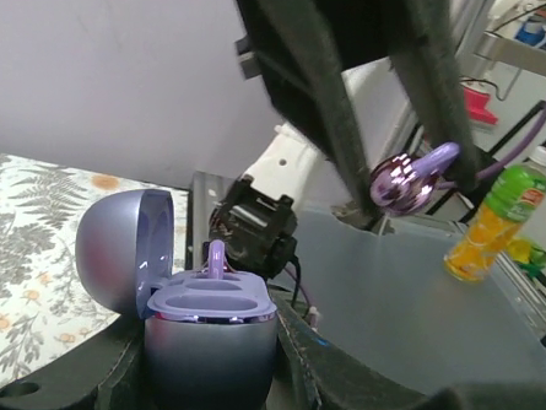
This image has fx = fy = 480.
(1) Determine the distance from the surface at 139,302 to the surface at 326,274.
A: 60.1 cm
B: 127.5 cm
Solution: A
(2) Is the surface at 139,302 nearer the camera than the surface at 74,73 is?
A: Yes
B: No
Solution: A
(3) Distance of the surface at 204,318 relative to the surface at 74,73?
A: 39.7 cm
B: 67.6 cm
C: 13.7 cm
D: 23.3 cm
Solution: B
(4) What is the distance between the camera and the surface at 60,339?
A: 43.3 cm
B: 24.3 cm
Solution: A
